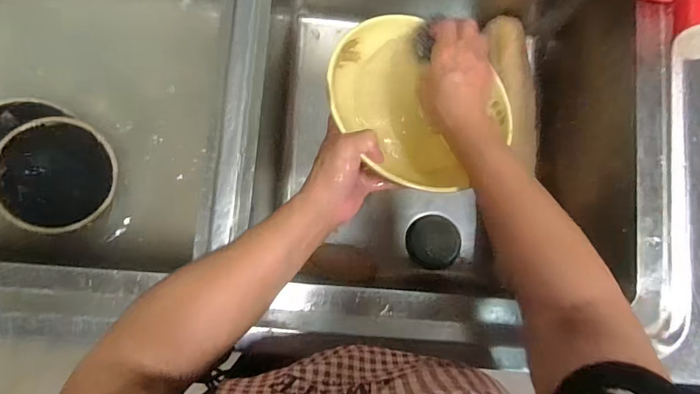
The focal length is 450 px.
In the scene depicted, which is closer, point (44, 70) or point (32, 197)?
point (32, 197)

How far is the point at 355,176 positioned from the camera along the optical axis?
0.432 meters

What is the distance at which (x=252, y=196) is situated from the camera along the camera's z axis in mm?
446

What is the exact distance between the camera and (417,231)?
2.240ft

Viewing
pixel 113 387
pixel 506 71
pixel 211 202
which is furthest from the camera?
pixel 506 71

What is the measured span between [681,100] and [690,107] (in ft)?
0.044

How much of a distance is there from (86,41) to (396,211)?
1.745 feet

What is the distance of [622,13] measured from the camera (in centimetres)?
50.4

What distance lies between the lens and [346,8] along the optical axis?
703 mm

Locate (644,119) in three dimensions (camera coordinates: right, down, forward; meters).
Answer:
(0.310, -0.081, 0.470)

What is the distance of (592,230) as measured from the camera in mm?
536

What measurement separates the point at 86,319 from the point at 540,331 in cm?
39.2

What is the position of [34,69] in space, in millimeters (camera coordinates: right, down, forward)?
(-453, -183, 641)

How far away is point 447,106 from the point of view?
17.76 inches

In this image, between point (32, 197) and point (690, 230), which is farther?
point (32, 197)

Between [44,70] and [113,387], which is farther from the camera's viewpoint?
[44,70]

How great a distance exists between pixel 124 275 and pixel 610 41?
0.597 meters

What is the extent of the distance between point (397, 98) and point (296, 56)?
22.3 cm

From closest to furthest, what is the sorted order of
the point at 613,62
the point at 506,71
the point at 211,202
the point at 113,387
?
the point at 113,387 < the point at 211,202 < the point at 613,62 < the point at 506,71

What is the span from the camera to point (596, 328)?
328 millimetres

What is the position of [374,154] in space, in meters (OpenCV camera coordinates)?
(0.024, -0.041, 0.431)

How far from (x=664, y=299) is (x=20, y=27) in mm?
873

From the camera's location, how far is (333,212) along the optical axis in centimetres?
42.3
